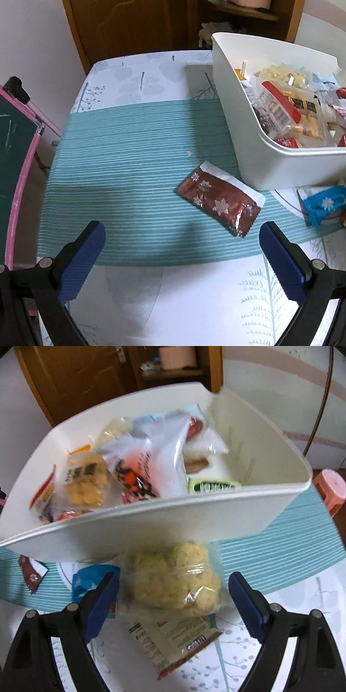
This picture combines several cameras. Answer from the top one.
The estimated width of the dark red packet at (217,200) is 0.047 m.
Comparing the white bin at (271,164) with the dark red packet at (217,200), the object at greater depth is the dark red packet.
